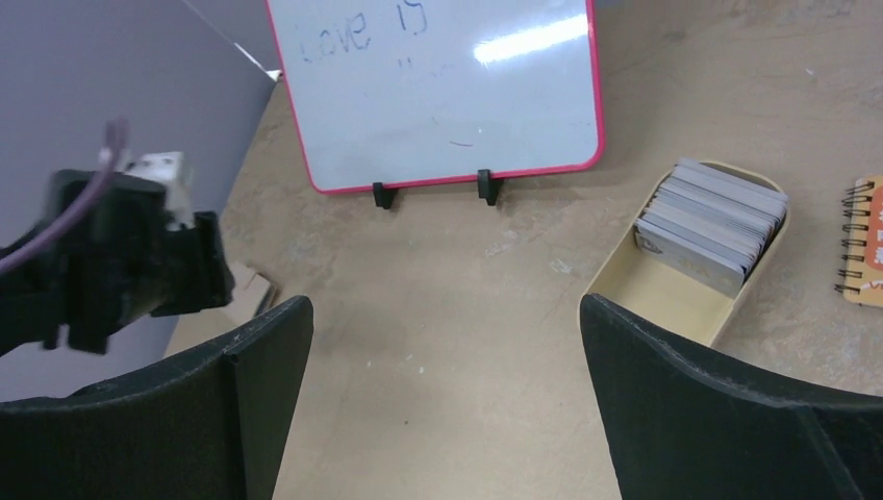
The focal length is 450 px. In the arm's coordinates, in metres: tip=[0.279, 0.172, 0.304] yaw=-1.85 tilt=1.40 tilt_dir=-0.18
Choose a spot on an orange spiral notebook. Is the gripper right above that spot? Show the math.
Orange spiral notebook: at (859, 289)
Going straight down, the gripper lands at: (612, 418)
Gap right in the picture ≈ 0.188 m
Gap up in the picture ≈ 0.075 m
Picture right, in the arm's axes = (cos(yaw), sin(yaw)) = (cos(-1.85), sin(-1.85)) = (-0.276, -0.961)
Picture up, in the arm's axes = (-sin(yaw), cos(yaw)) = (0.961, -0.276)
Move = gap right * picture right + gap up * picture up = 0.188 * (-0.276, -0.961) + 0.075 * (0.961, -0.276) = (0.020, -0.201) m
Goal = tip + move = (0.279, 0.172) + (0.020, -0.201) = (0.299, -0.029) m
Length of the move = sqrt(0.020^2 + (-0.201)^2) = 0.202 m
Lined up (within 0.02 m)? 0.202 >= 0.02, so no
